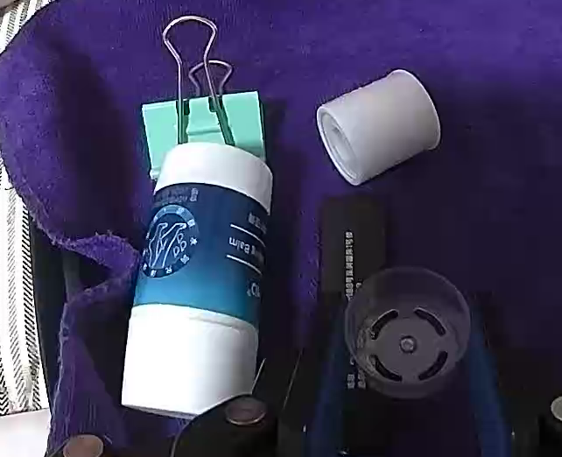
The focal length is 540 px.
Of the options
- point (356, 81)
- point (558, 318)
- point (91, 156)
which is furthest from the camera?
point (356, 81)

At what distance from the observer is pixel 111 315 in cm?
13.9

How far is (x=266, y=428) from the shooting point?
81 mm

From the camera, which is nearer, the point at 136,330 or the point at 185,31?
the point at 136,330

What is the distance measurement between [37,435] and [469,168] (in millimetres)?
177

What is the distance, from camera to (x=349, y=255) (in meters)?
0.160

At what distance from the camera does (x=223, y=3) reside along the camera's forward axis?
20.1 centimetres

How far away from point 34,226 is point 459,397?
13.6 cm

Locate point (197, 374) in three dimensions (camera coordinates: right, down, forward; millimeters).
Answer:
(-21, 36, 128)

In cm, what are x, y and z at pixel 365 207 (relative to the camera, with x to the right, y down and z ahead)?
(2.6, -0.7, 16.7)

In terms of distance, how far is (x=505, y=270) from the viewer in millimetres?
164

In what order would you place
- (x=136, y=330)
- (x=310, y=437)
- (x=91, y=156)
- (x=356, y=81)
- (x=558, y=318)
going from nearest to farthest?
(x=310, y=437) → (x=136, y=330) → (x=558, y=318) → (x=91, y=156) → (x=356, y=81)

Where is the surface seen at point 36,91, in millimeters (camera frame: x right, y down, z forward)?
(-88, -44, 171)

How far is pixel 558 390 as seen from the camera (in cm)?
7.9

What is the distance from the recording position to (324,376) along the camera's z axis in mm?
92

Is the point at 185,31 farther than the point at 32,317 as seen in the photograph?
Yes

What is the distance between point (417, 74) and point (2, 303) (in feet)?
0.599

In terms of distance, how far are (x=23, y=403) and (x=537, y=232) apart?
18.7 cm

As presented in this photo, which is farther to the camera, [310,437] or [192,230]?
[192,230]

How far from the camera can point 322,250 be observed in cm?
16.1

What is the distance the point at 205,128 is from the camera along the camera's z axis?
179 millimetres

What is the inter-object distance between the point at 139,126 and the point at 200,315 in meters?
0.093
